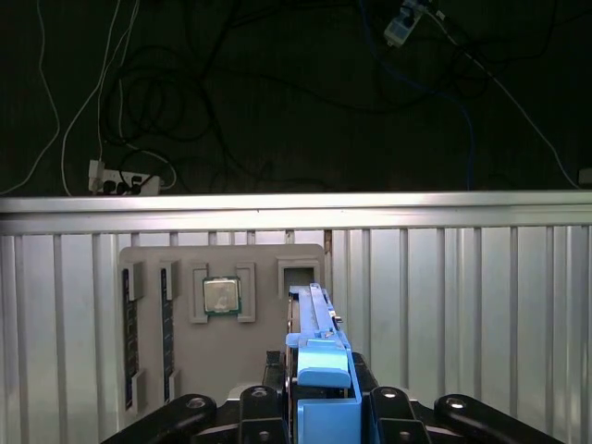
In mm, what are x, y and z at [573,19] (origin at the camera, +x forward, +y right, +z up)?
(1232, 944, 703)

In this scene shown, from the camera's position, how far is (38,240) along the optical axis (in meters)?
0.373

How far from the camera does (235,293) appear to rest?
0.360m

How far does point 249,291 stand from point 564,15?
1.511 metres

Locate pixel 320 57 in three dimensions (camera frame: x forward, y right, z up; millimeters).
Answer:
(1209, 81, 561)

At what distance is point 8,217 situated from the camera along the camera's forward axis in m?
0.371

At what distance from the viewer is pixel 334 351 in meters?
0.126

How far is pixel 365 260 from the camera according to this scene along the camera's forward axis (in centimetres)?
38.5

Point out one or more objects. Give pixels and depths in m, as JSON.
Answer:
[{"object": "disk", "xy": [320, 365], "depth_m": 0.117}, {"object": "power strip", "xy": [126, 180], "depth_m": 1.198}, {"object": "grey fixture tray", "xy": [186, 351], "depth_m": 0.370}, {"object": "processor chip", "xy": [223, 295], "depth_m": 0.359}]

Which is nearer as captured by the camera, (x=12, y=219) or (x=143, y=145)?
(x=12, y=219)

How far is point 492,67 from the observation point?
1229 millimetres

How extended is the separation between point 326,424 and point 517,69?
1.477 meters

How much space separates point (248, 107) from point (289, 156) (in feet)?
0.696

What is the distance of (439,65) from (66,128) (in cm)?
126.5

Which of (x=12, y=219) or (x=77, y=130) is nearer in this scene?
(x=12, y=219)

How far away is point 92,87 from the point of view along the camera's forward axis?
3.930ft

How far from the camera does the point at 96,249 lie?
376 mm
